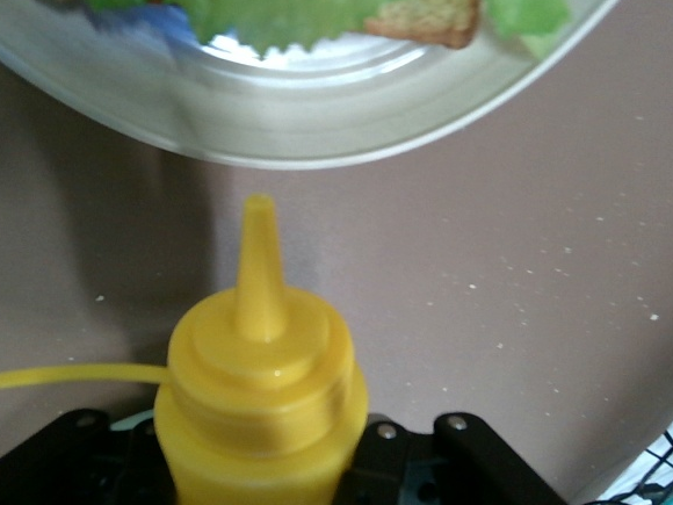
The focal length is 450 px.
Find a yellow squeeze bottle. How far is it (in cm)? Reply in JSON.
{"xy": [262, 405], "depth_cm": 9.3}
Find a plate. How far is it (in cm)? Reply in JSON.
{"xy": [362, 99], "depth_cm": 14.0}
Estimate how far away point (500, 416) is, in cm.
34.3
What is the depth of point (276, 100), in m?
0.135
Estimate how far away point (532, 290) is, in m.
0.253
